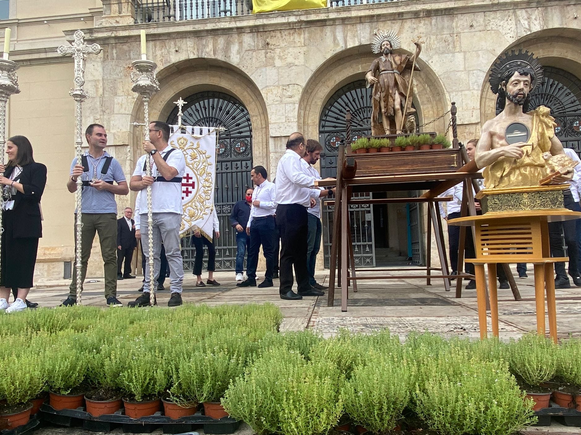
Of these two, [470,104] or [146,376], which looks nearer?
[146,376]

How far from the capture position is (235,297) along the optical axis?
570cm

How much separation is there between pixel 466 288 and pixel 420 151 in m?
2.39

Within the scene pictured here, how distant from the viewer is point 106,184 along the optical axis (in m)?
5.04

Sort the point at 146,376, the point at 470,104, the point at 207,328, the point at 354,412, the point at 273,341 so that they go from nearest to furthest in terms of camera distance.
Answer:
the point at 354,412
the point at 146,376
the point at 273,341
the point at 207,328
the point at 470,104

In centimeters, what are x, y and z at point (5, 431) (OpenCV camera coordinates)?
(-104, 78, 158)

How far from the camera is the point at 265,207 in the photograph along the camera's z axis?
7.80m

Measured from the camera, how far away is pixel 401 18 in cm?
1133

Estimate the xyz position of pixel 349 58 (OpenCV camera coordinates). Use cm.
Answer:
(162, -437, 1206)

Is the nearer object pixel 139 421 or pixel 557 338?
pixel 139 421

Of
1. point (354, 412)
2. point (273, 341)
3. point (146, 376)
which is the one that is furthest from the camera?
point (273, 341)

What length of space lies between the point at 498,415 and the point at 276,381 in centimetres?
70

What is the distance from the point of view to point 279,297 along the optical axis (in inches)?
215

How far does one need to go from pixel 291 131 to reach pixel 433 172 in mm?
7469

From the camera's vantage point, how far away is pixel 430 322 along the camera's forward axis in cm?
325

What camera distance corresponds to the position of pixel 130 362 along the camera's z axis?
1.88 metres

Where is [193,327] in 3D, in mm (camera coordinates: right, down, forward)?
(-557, 634, 2510)

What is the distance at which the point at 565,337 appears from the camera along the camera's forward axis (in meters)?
2.61

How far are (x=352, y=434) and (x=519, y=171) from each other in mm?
1693

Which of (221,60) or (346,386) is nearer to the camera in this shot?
(346,386)

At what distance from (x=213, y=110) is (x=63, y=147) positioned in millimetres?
4477

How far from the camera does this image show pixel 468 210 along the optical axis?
4657 millimetres

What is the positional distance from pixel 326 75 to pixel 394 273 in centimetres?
582
